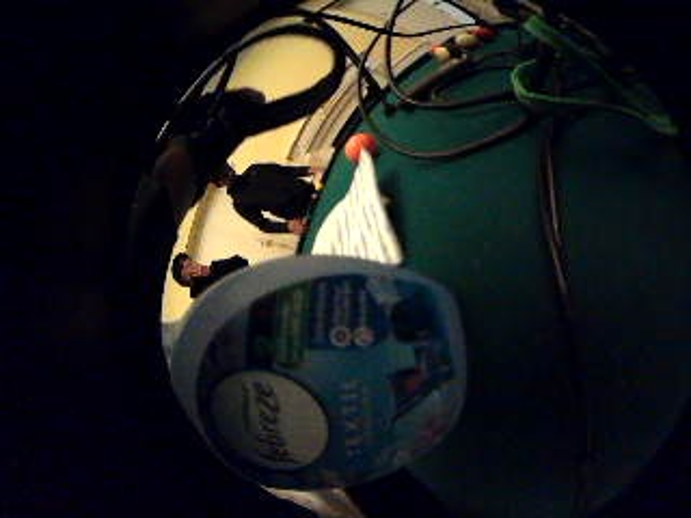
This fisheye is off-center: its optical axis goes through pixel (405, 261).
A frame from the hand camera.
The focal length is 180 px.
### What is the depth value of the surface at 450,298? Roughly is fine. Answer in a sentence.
The surface at 450,298 appears at a camera distance of 9 cm.

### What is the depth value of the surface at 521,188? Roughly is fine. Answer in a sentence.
The surface at 521,188 appears at a camera distance of 8 cm.

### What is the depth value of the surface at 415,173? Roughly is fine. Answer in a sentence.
The surface at 415,173 appears at a camera distance of 15 cm.

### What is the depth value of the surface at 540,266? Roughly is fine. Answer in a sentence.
The surface at 540,266 appears at a camera distance of 6 cm.

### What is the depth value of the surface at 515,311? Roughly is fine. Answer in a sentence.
The surface at 515,311 appears at a camera distance of 7 cm.

